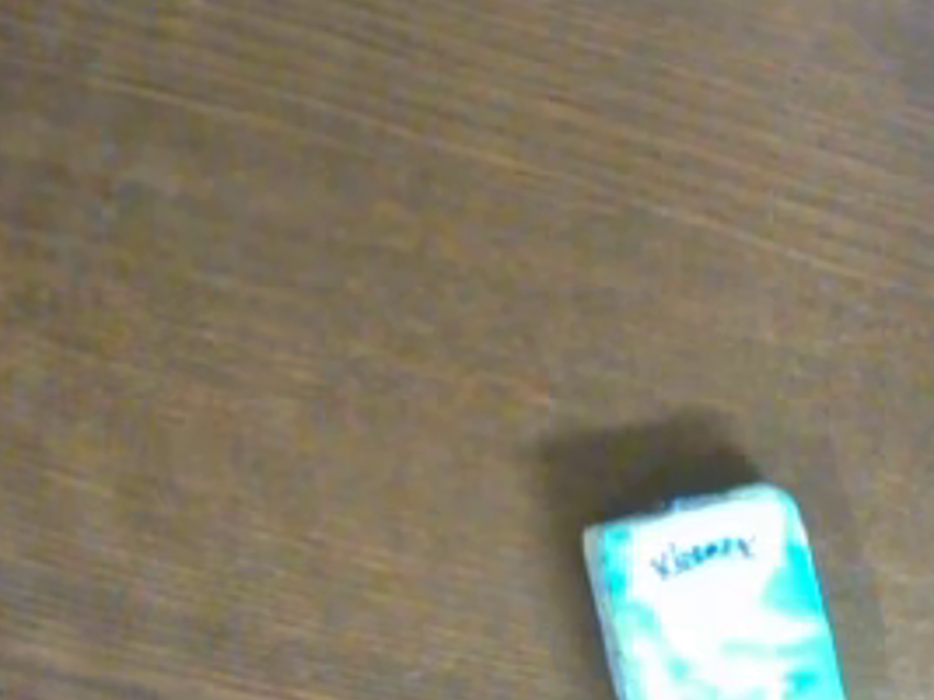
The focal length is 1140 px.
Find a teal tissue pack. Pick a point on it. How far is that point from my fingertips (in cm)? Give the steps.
Where the fingertips would meet: pixel (544, 650), depth ~ 9.5 cm
Teal tissue pack: pixel (701, 572), depth ~ 27.9 cm
Ahead = object depth - fingertip depth = 27.9 - 9.5 = 18.4 cm
Right of the fingertips ~ 3.7 cm
Down from the fingertips ~ 4.6 cm
Straight-line distance = sqrt(ahead**2 + right**2 + down**2) = sqrt(18.4**2 + 3.7**2 + 4.6**2) = 19.3 cm
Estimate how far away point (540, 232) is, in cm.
32.0
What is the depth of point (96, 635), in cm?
28.5
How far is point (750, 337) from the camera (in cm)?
32.1
